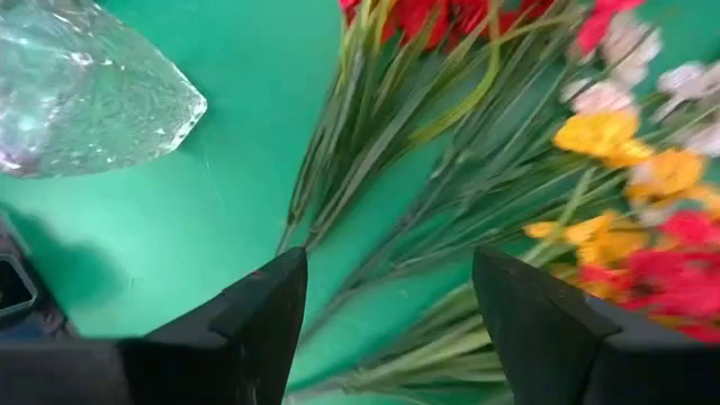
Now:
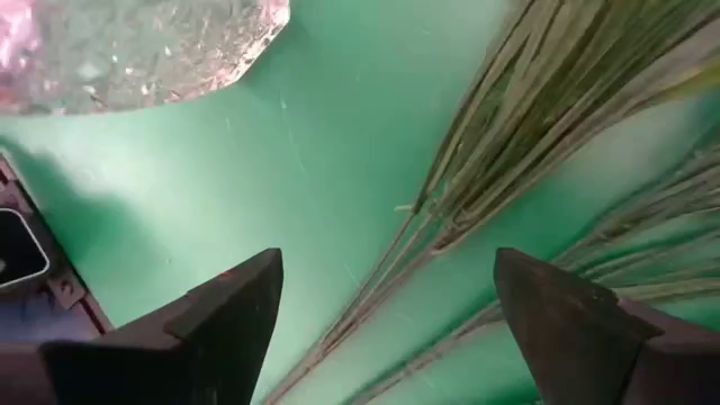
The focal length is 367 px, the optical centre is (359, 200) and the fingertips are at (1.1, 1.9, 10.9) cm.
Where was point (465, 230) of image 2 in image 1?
[318, 232]
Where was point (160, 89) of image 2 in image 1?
[119, 158]
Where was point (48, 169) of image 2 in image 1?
[37, 224]
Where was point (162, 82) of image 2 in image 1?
[121, 154]
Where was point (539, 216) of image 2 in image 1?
[365, 218]
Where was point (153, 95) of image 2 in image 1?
[115, 162]
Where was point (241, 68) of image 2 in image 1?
[176, 141]
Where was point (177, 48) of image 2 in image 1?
[130, 134]
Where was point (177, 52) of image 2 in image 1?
[130, 136]
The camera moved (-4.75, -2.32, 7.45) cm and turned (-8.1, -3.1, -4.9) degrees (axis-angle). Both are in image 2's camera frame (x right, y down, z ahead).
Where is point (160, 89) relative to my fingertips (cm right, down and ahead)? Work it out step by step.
Match in image 1: (119, 158)
Lens distortion: small, but the parallax is too slight for a reliable depth
Estimated depth: about 10.9 cm
Right of the camera = (x - centre x) * depth / focal length = (160 - 359) * 10.9 / 367 = -5.9 cm
Down from the camera = (y - centre y) * depth / focal length = (89 - 200) * 10.9 / 367 = -3.3 cm
Offset = (right, down, depth) - fingertips = (-5.9, -3.3, 10.9) - (1.1, 1.9, 10.9) = (-7.0, -5.2, 0.0) cm
Between the fingers? no
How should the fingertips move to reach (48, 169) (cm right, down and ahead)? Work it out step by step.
Match in image 1: (37, 224)
Lens distortion: small
Without the rotation = (37, 224) rotated by (8.1, 3.1, 4.9) degrees = (70, 146)
Parallax in y = 146 - 169 = -23 px
Pixels from centre = 146 - 200 = -54 px
Depth = (focal length * move down - pixels from centre * move ahead) / parallax = (367 * (-2.32) - (-54) * 7.45) / (-23) = (-851.44 - (-402.3)) / (-23) = -449.14 / (-23) = 19.5 cm
Right of the camera: about -16.7 cm
Down from the camera: about -1.7 cm
Offset = (right, down, depth) - fingertips = (-16.7, -1.7, 19.5) - (1.1, 1.9, 10.9) = (-17.8, -3.6, 8.6) cm
Between the fingers? no
